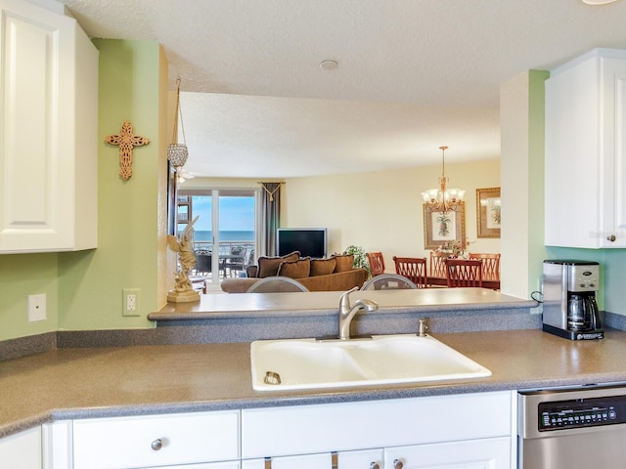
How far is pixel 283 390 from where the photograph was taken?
1.16 meters

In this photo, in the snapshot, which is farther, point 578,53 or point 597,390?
point 578,53

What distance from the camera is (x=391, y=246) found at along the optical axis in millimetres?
6578

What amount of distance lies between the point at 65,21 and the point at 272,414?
60.7 inches

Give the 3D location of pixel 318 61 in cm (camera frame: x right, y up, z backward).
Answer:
(3, 85, -181)

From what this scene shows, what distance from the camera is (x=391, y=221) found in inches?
259

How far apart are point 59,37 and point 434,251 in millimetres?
5604

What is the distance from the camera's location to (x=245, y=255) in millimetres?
7742

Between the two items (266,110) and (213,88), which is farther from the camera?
(266,110)

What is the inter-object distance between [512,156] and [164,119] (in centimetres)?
182

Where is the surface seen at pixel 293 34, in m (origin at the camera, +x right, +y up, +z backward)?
(-0.08, 0.85, -1.58)

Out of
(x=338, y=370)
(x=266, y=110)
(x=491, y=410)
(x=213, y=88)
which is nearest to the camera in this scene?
(x=491, y=410)

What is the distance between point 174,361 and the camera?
145cm

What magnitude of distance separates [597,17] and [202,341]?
2116mm

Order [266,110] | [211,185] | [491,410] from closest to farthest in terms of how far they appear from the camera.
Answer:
[491,410] < [266,110] < [211,185]

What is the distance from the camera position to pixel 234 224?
25.3 feet

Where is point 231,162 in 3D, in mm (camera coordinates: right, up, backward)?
(-1296, 1141, -5863)

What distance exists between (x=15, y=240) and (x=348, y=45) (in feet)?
4.94

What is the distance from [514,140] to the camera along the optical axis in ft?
6.60

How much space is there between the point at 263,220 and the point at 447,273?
4291mm

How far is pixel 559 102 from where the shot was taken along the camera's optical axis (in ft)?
6.01

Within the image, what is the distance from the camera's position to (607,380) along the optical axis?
1296 millimetres

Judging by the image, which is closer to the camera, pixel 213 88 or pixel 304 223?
pixel 213 88
